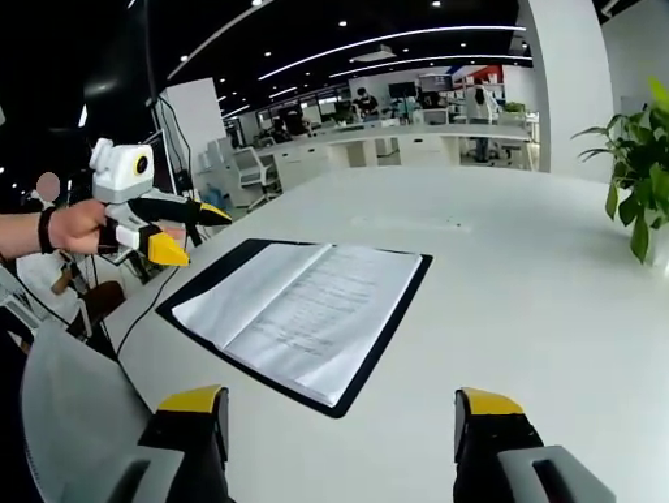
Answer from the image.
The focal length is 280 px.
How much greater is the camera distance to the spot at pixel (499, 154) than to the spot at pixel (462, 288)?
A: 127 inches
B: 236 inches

A: 127 inches

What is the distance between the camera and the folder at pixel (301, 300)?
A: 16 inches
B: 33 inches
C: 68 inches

A: 16 inches

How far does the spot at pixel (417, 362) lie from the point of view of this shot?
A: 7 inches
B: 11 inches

B: 11 inches

